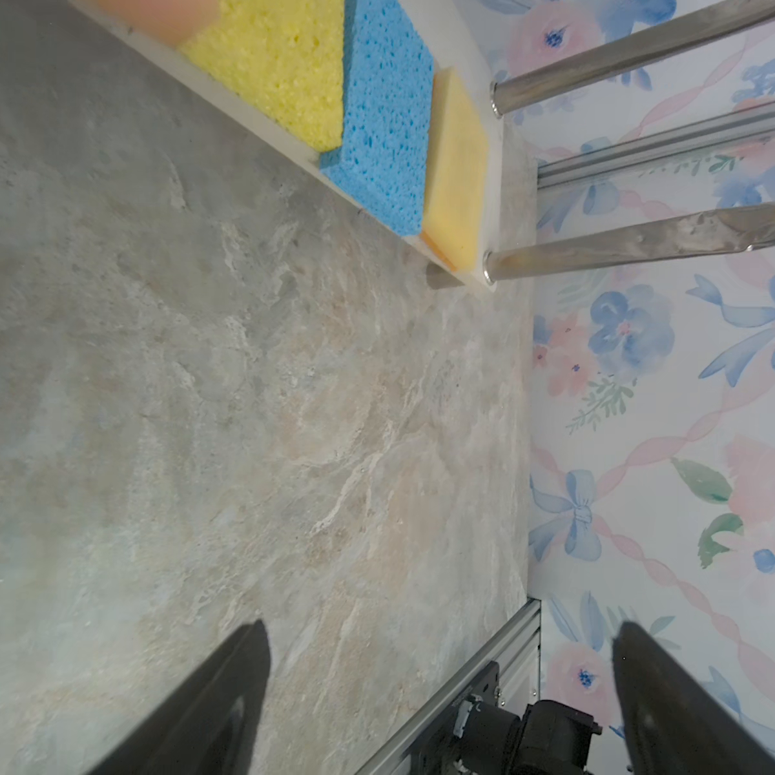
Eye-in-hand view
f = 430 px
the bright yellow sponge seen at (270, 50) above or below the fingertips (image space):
above
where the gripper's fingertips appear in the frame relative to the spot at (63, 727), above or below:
above
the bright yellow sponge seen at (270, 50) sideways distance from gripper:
left: 69 mm
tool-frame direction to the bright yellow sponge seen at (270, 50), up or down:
up
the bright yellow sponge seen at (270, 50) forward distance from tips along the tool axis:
168 mm
